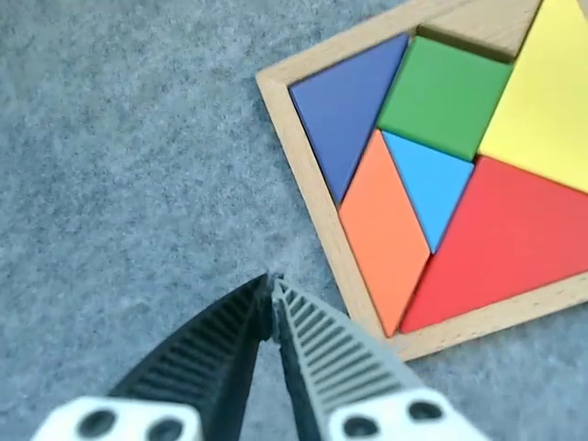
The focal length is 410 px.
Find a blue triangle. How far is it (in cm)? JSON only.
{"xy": [434, 176], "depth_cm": 14.4}
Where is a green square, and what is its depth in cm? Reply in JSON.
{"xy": [446, 91], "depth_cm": 14.3}
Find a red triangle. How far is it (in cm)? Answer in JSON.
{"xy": [515, 239], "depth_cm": 13.9}
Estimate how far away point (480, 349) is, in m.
0.147
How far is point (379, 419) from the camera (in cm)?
7.2
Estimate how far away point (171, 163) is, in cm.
17.3
